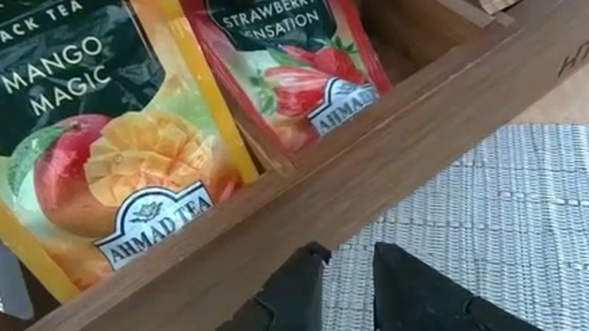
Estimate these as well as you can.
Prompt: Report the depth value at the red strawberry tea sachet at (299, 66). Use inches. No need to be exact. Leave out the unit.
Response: 6

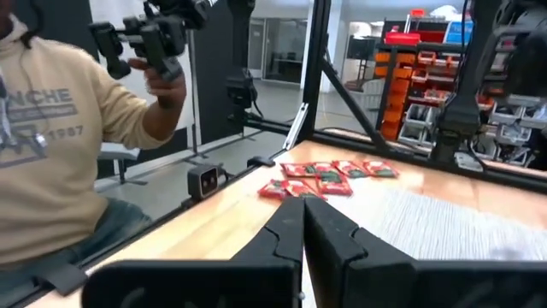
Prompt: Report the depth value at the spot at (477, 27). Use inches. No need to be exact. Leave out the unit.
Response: 21

